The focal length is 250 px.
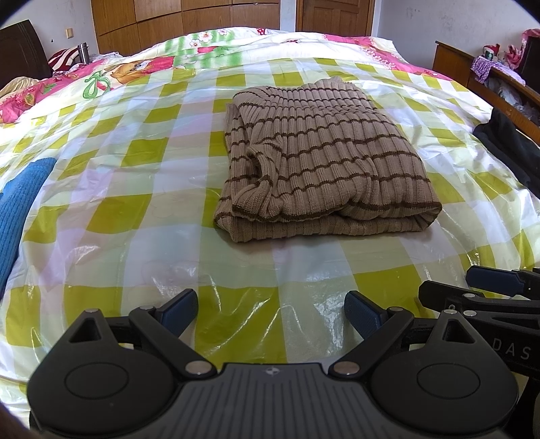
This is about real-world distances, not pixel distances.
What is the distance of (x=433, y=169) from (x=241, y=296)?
0.269 m

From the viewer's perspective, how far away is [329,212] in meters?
0.184

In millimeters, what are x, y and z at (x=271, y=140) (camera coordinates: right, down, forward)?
(0, -87, 225)

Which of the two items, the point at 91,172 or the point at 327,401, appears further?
the point at 91,172

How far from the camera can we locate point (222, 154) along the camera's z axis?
0.880 ft

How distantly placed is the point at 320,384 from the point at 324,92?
35.1 cm

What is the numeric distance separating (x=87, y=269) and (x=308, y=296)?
170 mm

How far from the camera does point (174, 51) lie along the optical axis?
2.369ft

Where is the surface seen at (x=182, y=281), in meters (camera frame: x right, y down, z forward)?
(-0.061, 0.032, 0.163)

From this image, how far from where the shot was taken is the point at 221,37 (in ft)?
2.560

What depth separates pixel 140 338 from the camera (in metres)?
0.074

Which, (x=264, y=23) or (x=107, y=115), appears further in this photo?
(x=264, y=23)

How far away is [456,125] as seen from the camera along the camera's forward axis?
336 millimetres

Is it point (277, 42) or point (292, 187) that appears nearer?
point (292, 187)

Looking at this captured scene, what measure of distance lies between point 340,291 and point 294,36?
971 millimetres

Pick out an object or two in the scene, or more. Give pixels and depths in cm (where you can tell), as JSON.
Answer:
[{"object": "wooden shelf", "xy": [454, 63], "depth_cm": 89.4}, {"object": "pink cartoon quilt", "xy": [101, 78], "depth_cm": 46.6}, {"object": "blue knit garment", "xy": [20, 209]}, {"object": "yellow-and-white checked plastic sheet", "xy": [134, 209], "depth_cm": 20.7}]

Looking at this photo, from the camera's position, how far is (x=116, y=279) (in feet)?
0.508

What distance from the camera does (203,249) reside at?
18.5 cm
